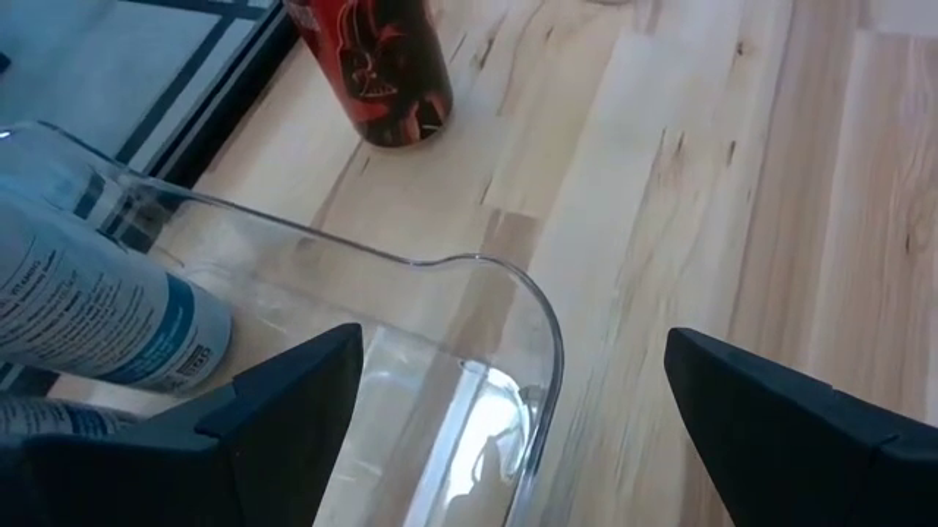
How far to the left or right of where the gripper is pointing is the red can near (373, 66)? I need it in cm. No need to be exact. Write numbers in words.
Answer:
six centimetres to the left
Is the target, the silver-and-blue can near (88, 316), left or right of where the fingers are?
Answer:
left
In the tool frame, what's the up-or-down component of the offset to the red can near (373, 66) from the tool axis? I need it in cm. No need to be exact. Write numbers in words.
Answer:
seven centimetres up
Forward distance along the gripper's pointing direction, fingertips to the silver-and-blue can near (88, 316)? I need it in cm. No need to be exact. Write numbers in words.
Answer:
six centimetres
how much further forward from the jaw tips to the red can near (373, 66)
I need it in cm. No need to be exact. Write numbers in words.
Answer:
fifteen centimetres
